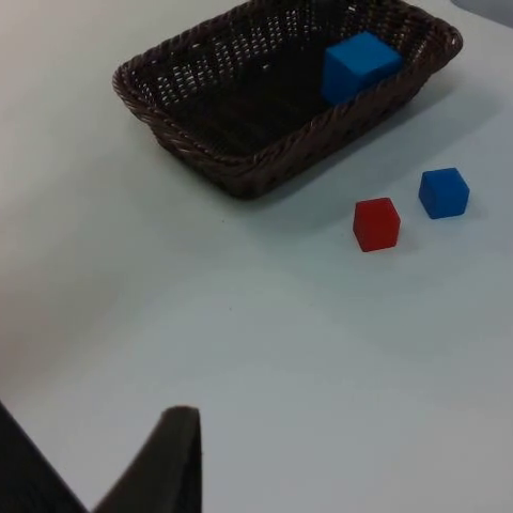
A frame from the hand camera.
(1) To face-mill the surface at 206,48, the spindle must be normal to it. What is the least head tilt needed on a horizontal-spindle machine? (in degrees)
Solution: 16 degrees.
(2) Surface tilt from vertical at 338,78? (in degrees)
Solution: 2 degrees.
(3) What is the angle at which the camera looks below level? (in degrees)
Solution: 47 degrees.
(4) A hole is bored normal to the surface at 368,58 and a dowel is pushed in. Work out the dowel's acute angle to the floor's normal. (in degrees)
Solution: 3 degrees.
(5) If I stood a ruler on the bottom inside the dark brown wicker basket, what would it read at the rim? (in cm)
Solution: 5.7cm.
